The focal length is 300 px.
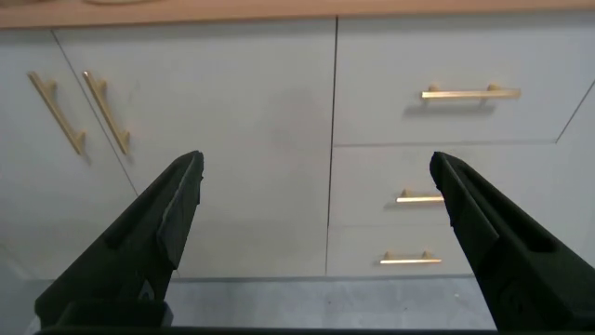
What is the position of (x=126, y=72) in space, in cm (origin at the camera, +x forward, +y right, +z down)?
(41.0, -22.8, -12.6)

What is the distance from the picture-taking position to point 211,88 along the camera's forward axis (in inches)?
16.76

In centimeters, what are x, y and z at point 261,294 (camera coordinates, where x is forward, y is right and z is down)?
(85.9, -9.8, 36.1)

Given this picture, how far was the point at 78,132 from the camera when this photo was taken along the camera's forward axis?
1.543 ft

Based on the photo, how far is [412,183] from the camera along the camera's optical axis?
21.44 inches

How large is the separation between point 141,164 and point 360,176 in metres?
0.37

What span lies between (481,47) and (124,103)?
0.49 meters

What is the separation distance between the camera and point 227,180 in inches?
21.23

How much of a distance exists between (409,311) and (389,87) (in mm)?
631

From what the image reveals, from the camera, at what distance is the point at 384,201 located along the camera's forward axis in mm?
572

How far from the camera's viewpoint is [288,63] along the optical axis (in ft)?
1.32

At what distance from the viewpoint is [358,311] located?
0.80m

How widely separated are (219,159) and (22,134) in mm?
302

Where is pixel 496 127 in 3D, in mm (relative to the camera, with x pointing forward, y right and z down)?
(471, 309, -60)

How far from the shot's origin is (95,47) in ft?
1.28

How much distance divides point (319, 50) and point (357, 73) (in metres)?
0.06

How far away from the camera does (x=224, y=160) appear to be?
20.03 inches

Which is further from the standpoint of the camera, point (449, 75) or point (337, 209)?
point (337, 209)

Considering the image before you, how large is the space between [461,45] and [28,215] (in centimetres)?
81.0

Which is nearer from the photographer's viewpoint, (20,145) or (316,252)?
(20,145)

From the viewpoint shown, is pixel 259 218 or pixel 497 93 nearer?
pixel 497 93
